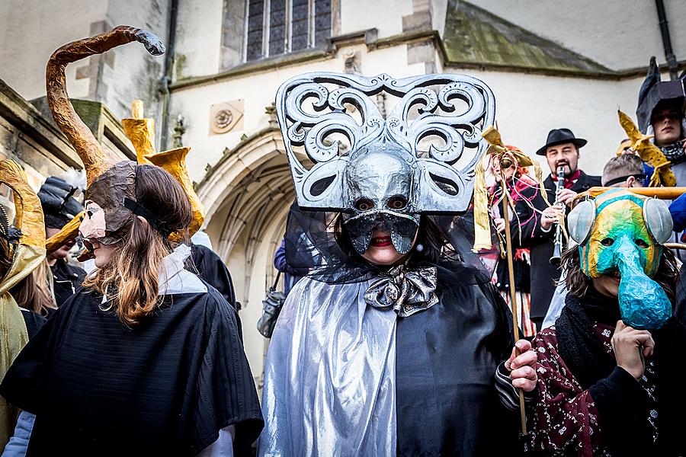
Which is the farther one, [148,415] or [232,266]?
[232,266]

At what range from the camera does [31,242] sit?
256 cm

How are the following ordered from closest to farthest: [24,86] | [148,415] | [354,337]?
[148,415]
[354,337]
[24,86]

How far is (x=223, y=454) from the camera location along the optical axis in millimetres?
1793

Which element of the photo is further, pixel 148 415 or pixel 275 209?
pixel 275 209

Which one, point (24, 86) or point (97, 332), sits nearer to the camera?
point (97, 332)

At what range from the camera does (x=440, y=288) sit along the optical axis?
2176mm

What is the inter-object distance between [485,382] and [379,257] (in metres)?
0.61

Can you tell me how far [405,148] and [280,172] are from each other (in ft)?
27.1

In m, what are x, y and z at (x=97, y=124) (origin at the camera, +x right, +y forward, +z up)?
(-2.56, 5.69, 1.09)

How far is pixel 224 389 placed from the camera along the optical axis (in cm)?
180

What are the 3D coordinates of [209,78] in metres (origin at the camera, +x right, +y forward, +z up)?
(-2.56, 10.48, 2.90)

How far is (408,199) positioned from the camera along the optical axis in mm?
2119

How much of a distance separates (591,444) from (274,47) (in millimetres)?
10443

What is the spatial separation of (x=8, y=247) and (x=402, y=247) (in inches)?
73.6

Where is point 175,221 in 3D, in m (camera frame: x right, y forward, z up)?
(-0.63, 2.04, 0.03)

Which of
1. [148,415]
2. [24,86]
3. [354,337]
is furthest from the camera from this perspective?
[24,86]

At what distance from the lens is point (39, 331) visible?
6.57 ft

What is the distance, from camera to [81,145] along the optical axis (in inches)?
92.7

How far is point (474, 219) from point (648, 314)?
2.43 feet

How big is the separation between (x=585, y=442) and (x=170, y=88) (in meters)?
10.5

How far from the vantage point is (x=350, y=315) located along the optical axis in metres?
2.15

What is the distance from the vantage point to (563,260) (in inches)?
84.2
